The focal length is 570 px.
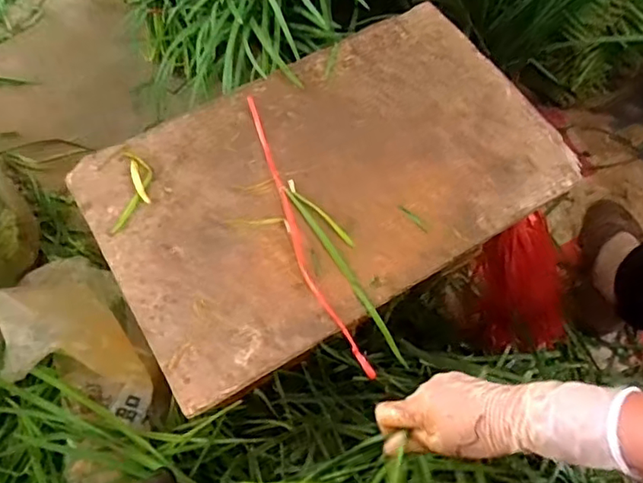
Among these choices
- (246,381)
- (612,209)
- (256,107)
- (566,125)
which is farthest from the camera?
(566,125)

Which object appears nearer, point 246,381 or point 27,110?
point 246,381

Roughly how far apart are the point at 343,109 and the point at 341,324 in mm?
248

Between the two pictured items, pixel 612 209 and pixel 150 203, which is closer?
pixel 150 203

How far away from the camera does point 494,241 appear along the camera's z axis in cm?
64.2

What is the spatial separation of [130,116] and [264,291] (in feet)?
2.07

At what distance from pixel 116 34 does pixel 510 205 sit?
87.3cm

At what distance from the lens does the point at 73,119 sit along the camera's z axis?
1.03m

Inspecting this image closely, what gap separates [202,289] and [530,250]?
0.36 metres

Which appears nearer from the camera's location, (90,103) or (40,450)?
(40,450)

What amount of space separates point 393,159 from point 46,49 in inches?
33.52

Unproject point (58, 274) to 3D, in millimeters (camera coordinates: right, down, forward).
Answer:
(-382, 48, 819)

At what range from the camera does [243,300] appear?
21.10 inches

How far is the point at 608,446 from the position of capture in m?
0.39

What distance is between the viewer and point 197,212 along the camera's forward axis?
573 mm

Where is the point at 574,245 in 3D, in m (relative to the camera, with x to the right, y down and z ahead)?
(0.401, 0.007, 0.917)

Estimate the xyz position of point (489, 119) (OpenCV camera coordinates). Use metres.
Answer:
(0.187, -0.135, 0.642)

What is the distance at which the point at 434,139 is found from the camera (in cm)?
62.7

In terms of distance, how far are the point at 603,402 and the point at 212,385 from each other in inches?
12.19

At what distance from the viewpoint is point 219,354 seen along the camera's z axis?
51.2 cm

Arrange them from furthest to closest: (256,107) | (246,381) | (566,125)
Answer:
(566,125) → (256,107) → (246,381)

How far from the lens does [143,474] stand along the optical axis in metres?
0.65

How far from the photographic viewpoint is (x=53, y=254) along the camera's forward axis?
0.88 meters
